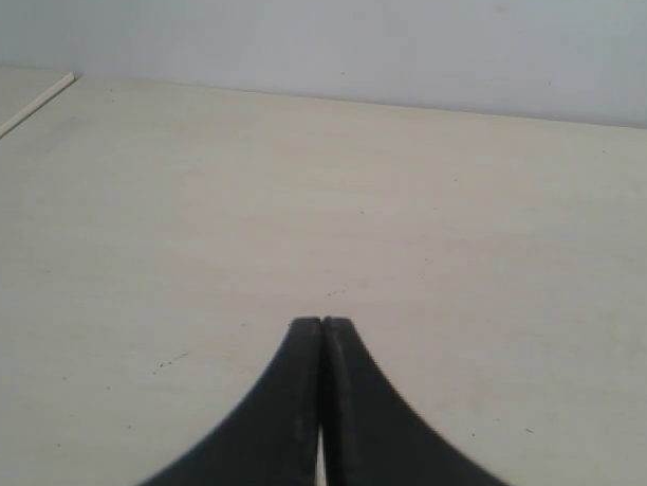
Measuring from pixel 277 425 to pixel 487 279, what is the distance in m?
0.359

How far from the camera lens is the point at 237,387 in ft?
1.046

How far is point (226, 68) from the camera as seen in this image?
2.155ft

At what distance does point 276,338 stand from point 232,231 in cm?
12.3

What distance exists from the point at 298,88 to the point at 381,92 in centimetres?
10.7

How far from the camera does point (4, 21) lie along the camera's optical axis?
0.651 m

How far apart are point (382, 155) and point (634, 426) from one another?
13.24 inches

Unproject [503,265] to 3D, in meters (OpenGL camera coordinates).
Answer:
(0.145, -0.018, -0.422)

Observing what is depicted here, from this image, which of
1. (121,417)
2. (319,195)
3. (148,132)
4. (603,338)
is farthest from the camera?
(148,132)

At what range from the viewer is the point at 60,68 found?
0.685m

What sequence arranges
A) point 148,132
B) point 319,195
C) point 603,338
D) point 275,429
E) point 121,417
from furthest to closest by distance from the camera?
point 148,132
point 319,195
point 603,338
point 121,417
point 275,429

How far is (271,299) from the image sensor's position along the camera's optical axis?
37.8 cm

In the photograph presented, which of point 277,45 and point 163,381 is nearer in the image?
point 163,381

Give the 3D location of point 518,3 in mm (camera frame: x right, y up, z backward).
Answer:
(218, 267, -575)

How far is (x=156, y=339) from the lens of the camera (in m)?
0.344

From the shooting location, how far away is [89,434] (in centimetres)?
29.1

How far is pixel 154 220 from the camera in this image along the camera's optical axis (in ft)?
1.452

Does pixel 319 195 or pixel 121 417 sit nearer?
pixel 121 417

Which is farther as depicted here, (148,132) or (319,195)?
(148,132)

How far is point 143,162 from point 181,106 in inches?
5.42

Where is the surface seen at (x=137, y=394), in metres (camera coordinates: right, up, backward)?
(-0.109, -0.088, -0.312)

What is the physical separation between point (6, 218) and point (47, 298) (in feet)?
0.370

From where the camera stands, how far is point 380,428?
7.6cm
